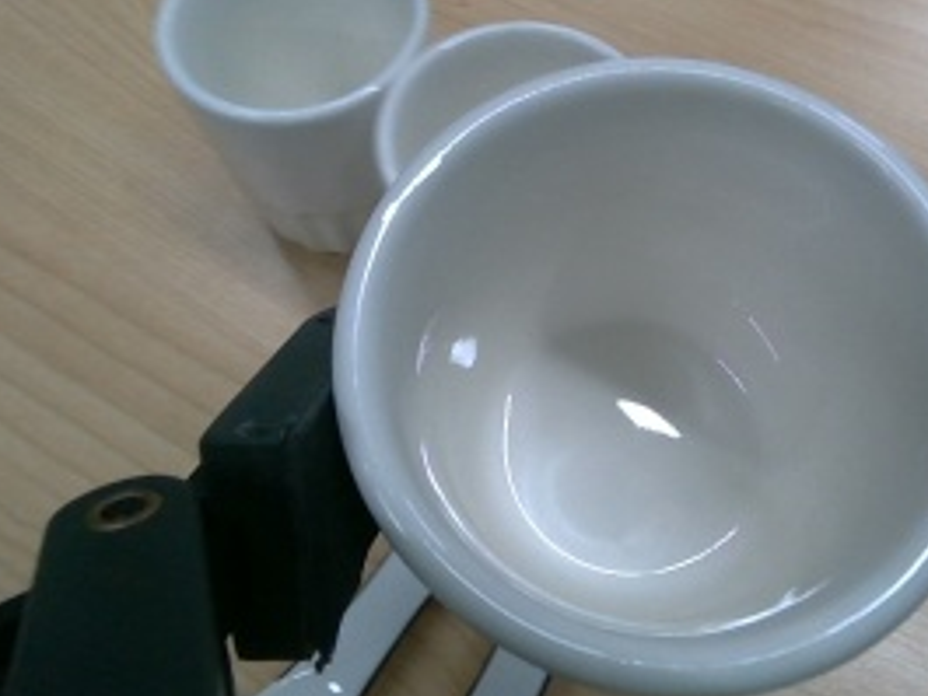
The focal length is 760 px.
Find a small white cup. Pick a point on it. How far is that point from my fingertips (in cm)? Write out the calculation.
Where the fingertips would meet: pixel (632, 359), depth ~ 11.2 cm
Small white cup: pixel (499, 54), depth ~ 17.9 cm
Ahead = object depth - fingertip depth = 17.9 - 11.2 = 6.7 cm
Right of the fingertips ~ -2.6 cm
Down from the fingertips ~ -6.7 cm
Straight-line distance = sqrt(ahead**2 + right**2 + down**2) = sqrt(6.7**2 + (-2.6)**2 + (-6.7)**2) = 9.8 cm
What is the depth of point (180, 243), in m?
0.23
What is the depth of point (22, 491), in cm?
19.5
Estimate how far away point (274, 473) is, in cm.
6.6
